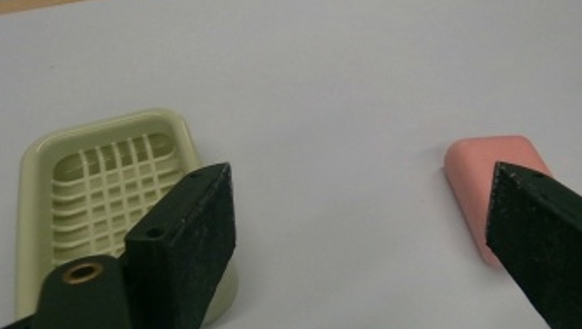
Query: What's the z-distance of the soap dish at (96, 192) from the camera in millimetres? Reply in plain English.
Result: About 214 millimeters from the camera.
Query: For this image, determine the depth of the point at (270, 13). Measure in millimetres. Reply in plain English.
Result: I'd say 352 millimeters.
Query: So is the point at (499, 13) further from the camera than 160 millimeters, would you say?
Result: Yes.
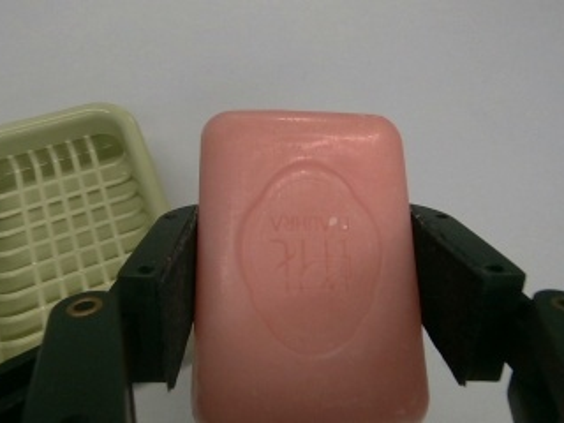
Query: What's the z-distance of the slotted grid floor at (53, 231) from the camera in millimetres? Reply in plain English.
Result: About 164 millimeters from the camera.
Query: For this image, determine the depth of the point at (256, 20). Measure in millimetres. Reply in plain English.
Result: I'd say 264 millimeters.
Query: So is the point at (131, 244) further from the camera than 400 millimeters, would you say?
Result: No.
